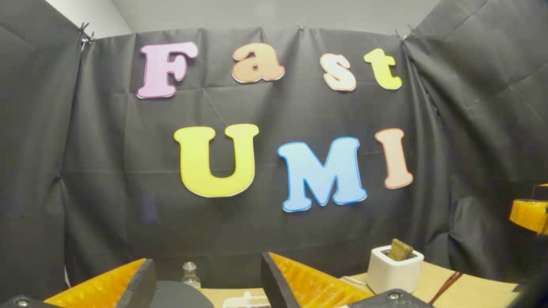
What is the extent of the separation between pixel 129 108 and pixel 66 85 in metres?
0.393

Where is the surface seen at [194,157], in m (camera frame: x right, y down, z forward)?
(-0.317, 0.019, 0.972)

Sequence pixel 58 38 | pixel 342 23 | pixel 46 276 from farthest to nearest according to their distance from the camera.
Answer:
pixel 342 23
pixel 58 38
pixel 46 276

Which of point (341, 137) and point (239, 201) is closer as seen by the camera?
point (239, 201)

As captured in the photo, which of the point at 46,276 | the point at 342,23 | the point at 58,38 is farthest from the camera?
the point at 342,23

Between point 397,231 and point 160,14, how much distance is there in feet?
11.101

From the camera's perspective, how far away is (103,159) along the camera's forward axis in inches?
35.02

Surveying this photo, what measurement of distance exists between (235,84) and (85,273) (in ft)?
3.979

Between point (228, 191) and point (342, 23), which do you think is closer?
point (228, 191)

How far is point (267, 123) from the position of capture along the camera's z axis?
106.0 cm

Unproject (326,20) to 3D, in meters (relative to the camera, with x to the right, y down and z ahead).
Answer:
(0.711, -1.706, 2.543)

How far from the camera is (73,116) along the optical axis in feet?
2.982

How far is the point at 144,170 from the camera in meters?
0.929

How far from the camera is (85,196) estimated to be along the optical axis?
2.759 feet

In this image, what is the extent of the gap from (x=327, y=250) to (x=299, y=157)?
0.453 metres

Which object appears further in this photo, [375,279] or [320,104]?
[320,104]

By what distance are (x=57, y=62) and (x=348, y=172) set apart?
57.99 inches

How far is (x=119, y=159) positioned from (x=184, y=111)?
1.227 feet

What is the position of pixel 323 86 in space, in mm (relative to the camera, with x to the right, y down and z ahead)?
(245, -352, 1150)

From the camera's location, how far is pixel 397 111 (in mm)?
1175

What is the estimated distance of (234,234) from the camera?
3.043 ft

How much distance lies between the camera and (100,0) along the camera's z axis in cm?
184.0

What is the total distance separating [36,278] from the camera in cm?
52.8
